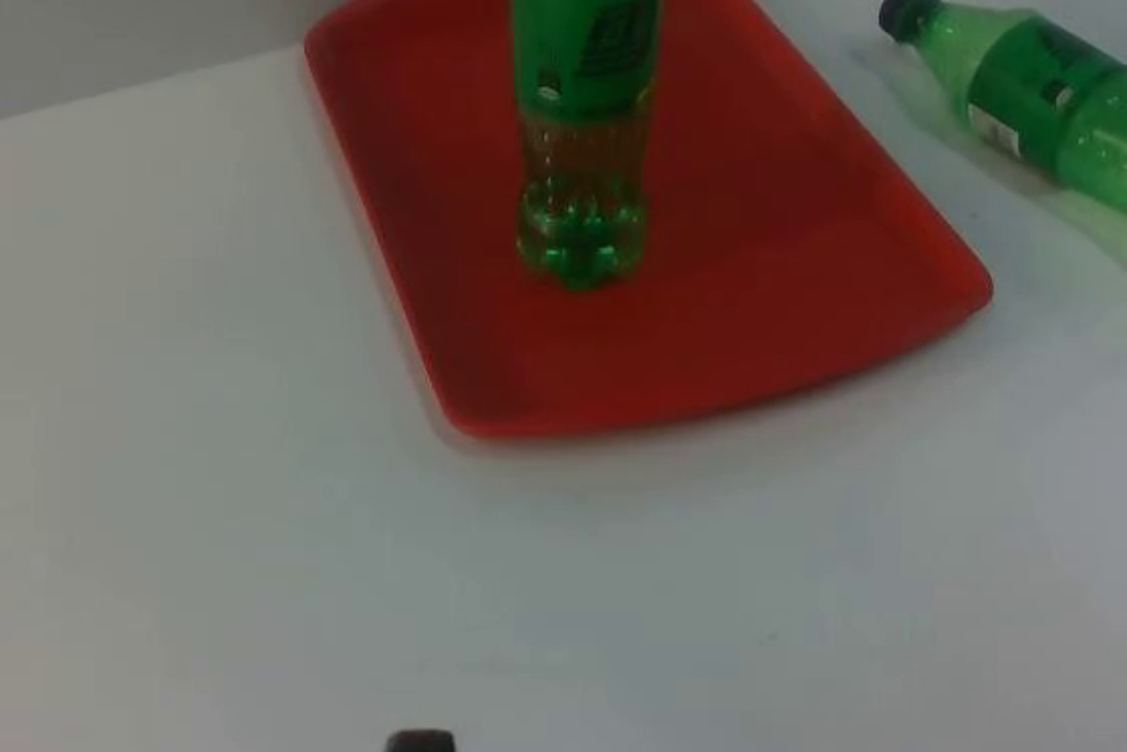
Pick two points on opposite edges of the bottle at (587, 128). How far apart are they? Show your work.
Physical size ≈ 5.4 cm
Opposite edges: (521, 128), (648, 128)
Size in the image = 648 - 521 = 127 px
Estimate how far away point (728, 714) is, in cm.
44.3
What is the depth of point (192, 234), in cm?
63.2
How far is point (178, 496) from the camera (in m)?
0.522
